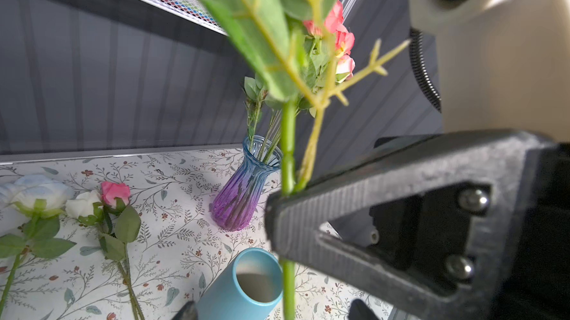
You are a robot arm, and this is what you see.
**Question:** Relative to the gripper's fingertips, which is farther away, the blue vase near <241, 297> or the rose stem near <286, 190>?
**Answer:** blue vase

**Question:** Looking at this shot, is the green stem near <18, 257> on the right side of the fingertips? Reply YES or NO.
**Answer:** NO

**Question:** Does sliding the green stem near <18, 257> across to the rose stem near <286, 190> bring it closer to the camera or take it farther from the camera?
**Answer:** closer

